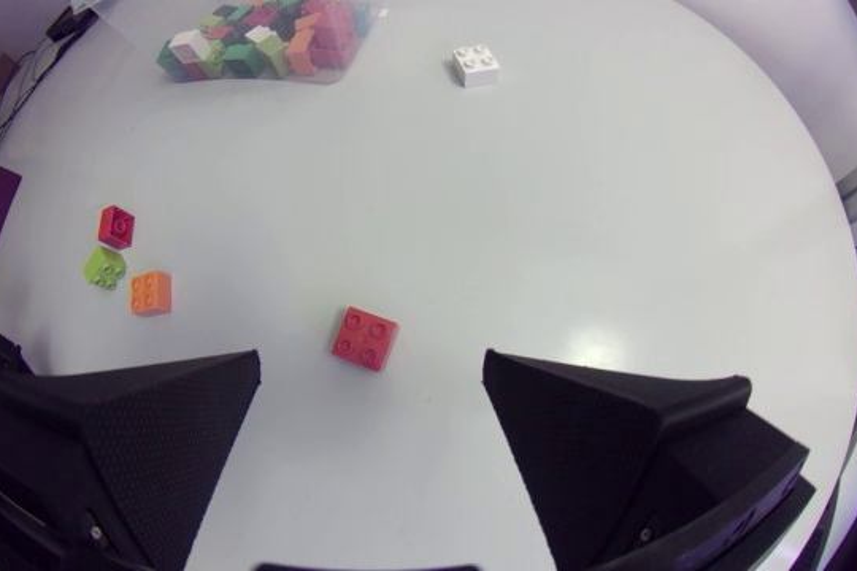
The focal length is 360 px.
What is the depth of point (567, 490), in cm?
5.7
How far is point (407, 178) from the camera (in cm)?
25.8
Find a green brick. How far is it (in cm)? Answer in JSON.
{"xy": [107, 264], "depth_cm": 25.4}
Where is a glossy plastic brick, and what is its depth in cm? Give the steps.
Pixel: (367, 333)
Edges: (340, 330), (389, 348)
Span in the image = √((389 − 340)² + (348 − 330)²) = 52 px
Actual span ≈ 3.2 cm
Distance = focal length × actual span / span in the image = 360 × 3.2 / 52 = 22.2 cm
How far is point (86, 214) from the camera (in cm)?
31.6
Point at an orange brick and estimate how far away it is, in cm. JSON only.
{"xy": [153, 284], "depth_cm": 24.8}
